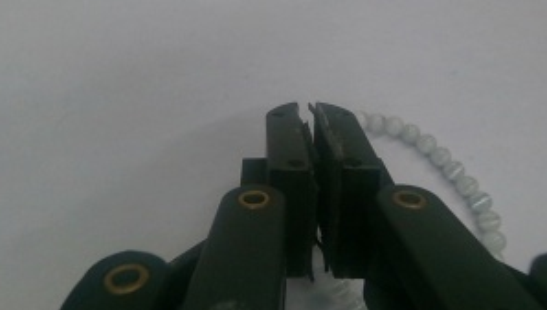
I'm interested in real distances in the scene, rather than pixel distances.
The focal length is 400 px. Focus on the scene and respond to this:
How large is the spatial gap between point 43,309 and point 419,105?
122 mm

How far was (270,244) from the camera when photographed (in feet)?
0.209

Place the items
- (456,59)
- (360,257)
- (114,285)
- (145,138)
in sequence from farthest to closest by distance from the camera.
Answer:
1. (456,59)
2. (145,138)
3. (360,257)
4. (114,285)

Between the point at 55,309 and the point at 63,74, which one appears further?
the point at 63,74

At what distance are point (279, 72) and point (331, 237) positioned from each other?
6.5 centimetres

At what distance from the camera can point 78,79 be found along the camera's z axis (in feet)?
0.400

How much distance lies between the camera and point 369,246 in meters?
0.082

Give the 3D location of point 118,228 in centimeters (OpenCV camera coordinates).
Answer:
(-4.1, 1.9, 10.5)

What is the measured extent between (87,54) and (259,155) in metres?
0.066

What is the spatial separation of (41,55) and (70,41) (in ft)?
0.033

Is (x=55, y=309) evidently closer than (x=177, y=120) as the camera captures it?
Yes

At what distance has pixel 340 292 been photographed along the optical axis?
9.9 cm

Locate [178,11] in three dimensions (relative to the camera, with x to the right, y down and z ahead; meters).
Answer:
(-0.033, -0.051, 0.137)

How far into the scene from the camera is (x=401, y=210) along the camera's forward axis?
72 millimetres

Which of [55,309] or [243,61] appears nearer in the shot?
[55,309]

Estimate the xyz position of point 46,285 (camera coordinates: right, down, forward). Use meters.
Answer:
(-0.056, 0.032, 0.098)

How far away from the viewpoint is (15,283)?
0.097 meters

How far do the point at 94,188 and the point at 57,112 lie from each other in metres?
0.028

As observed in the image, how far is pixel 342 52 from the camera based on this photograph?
0.451 ft

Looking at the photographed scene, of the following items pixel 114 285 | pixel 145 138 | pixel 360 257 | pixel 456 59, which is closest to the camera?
pixel 114 285

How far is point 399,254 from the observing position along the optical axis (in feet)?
0.215

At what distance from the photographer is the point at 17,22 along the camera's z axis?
128 mm

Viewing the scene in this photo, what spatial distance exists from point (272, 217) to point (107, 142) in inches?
2.64
